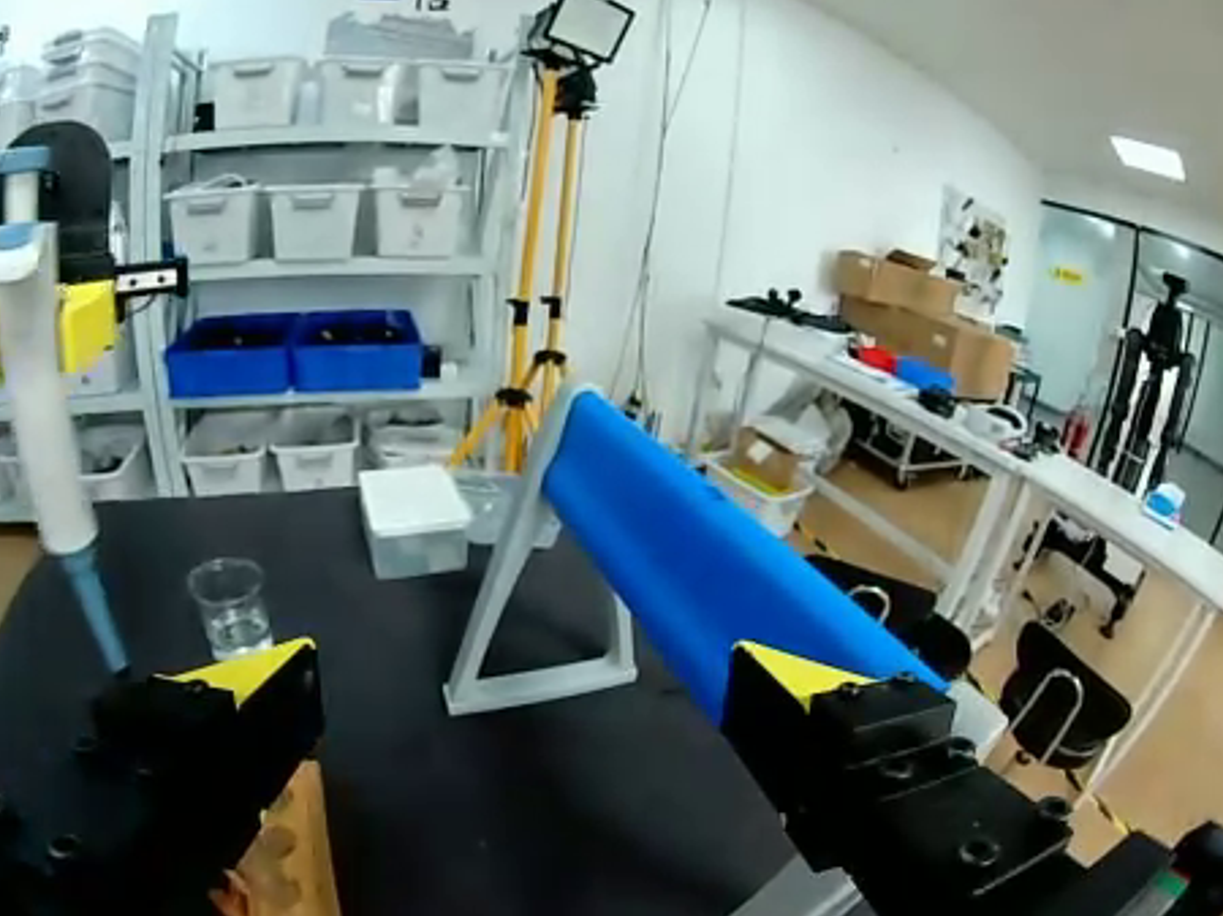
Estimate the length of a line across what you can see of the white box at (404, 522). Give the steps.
Real size ≈ 10.6 cm
Edges: (365, 526), (468, 516)
Size in pixels = √((468 - 365)² + (526 - 516)²) = 103 px
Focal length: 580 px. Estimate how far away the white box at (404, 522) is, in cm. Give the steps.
Distance from the camera = focal length × real size / size in pixels = 580 × 10.6 / 103 = 59.7 cm
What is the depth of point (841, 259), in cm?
274.6
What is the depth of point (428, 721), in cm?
41.3
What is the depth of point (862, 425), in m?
2.855
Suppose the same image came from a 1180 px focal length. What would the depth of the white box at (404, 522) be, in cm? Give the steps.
Distance from the camera = focal length × real size / size in pixels = 1180 × 10.6 / 103 = 121.4 cm
